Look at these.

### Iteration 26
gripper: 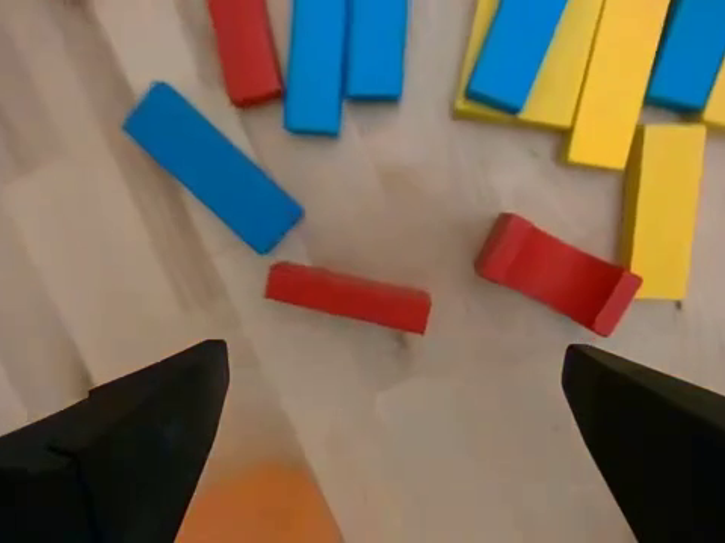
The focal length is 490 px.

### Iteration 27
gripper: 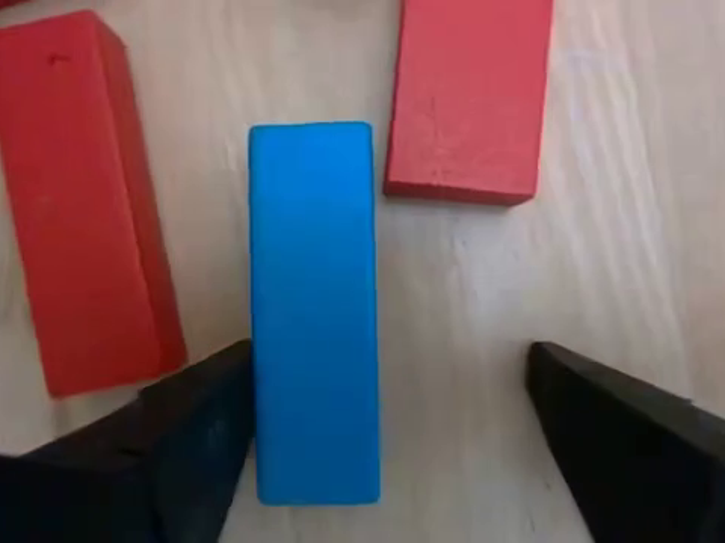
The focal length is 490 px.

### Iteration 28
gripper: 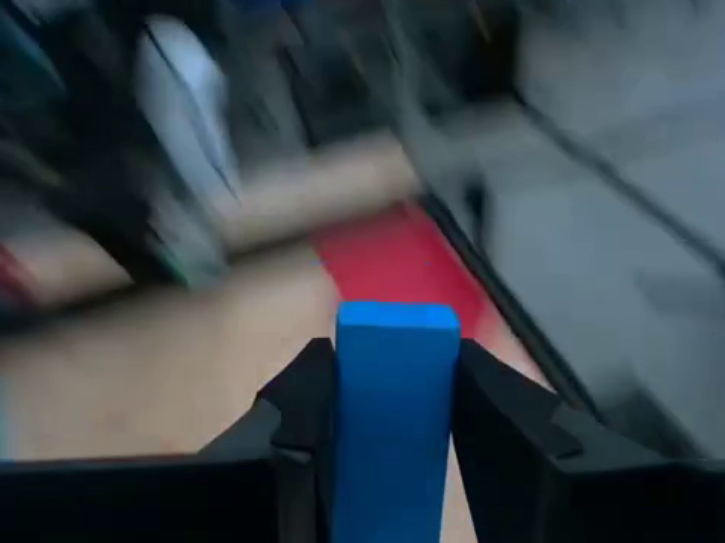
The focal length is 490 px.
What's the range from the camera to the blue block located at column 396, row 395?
Roughly 9.4 centimetres
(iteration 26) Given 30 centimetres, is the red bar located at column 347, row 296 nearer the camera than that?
Yes
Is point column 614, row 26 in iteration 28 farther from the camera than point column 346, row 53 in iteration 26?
Yes
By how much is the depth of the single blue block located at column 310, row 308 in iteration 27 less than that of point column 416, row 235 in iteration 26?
16.1 centimetres
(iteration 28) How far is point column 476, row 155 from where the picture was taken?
Roughly 221.0 centimetres
